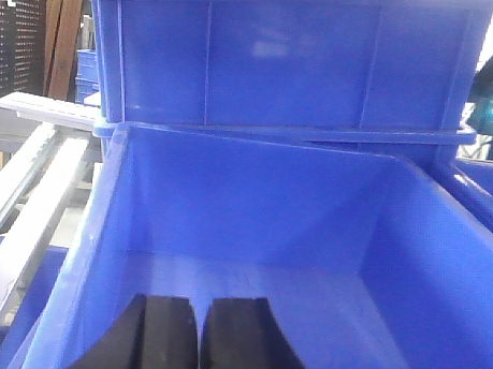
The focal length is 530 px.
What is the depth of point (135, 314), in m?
0.111
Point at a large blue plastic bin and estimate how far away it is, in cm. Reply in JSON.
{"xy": [230, 49], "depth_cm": 60.2}
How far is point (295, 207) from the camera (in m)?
0.637
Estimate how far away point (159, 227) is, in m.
0.643
